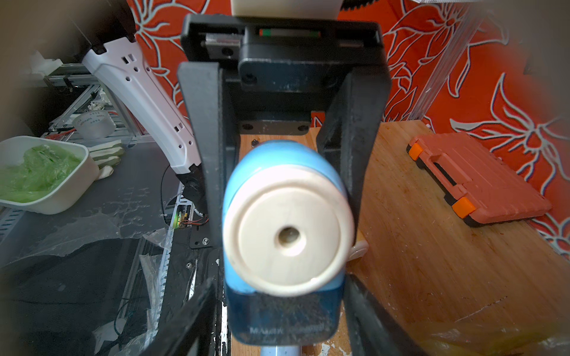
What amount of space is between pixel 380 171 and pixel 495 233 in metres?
0.279

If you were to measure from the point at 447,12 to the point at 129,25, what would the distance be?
797 mm

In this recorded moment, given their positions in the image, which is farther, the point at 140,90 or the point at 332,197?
the point at 140,90

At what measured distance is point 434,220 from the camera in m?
0.481

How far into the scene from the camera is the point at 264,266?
2.77 inches

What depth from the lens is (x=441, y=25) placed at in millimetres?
602

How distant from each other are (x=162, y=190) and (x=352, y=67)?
53.5 centimetres

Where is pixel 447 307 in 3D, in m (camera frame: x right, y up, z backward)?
(0.310, -0.228, -0.365)

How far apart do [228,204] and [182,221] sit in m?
0.437

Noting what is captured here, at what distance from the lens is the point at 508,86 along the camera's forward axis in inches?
21.07

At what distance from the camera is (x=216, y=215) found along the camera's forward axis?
8.9cm

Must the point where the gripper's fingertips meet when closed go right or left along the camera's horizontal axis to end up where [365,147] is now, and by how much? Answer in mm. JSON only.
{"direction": "right", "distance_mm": 39}

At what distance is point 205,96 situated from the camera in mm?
91

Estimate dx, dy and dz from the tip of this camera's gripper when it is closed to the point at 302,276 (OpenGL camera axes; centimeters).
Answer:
(0.8, 1.6, 2.4)

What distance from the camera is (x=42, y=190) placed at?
43.5 cm

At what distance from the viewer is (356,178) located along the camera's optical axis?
0.092m

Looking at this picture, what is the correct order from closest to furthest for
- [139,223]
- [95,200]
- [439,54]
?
[139,223], [95,200], [439,54]

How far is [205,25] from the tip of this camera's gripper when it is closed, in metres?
0.123

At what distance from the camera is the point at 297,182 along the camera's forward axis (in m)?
0.067

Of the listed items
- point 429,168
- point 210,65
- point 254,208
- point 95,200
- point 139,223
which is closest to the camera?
point 254,208

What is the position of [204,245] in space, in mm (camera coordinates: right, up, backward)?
(-155, -140, -415)

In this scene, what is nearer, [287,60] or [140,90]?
[287,60]

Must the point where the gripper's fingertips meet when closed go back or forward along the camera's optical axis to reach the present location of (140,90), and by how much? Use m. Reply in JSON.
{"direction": "forward", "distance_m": 0.188}

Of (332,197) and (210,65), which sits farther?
(210,65)

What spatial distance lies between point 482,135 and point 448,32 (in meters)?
0.315

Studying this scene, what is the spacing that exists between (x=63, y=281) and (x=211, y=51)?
1.676 ft

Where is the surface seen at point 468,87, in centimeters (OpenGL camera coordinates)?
(60.3, 25.4, -63.2)
